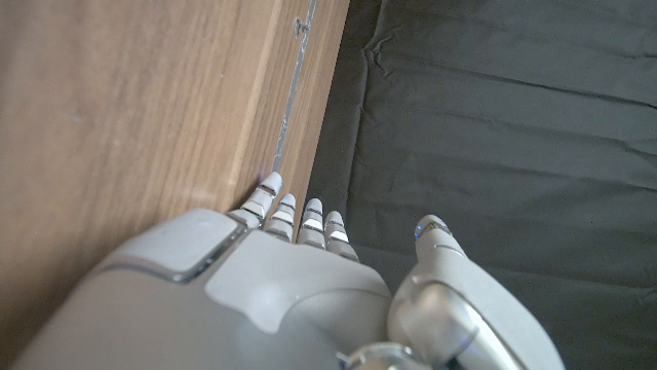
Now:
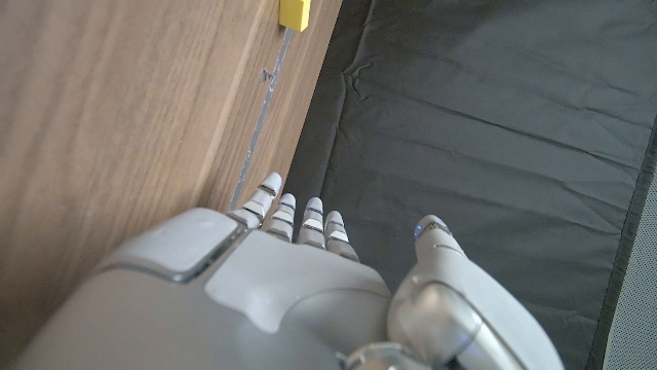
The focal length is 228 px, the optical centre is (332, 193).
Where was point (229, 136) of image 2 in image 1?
[267, 92]
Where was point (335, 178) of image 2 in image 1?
[364, 162]
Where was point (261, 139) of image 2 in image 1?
[294, 110]
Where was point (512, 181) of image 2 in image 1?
[563, 146]
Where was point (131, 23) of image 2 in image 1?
out of view
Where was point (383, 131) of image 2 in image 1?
[412, 106]
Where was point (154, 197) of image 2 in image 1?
[195, 148]
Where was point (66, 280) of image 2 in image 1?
[88, 247]
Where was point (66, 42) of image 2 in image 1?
out of view
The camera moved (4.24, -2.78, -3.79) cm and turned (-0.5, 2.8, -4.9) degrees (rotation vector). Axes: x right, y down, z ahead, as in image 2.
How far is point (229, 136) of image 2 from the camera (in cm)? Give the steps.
In image 1: (267, 92)
Lens distortion: small, but non-square pixels can throw off triangulation
Depth: about 20.6 cm
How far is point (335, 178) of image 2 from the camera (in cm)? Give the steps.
In image 1: (364, 162)
Lens distortion: small
Corrected for the turn = (364, 162) rotated by (0.5, -2.8, 4.9) degrees = (355, 163)
Parallax in x = 355 - 335 = 20 px
Pixels from centre = 355 - 332 = 23 px
Depth = (focal length * move right - pixels from centre * move ahead) / parallax = (228 * 4.24 - 23 * (-3.79)) / 20 = (966.72 - (-87.17)) / 20 = 1053.89 / 20 = 52.7 cm
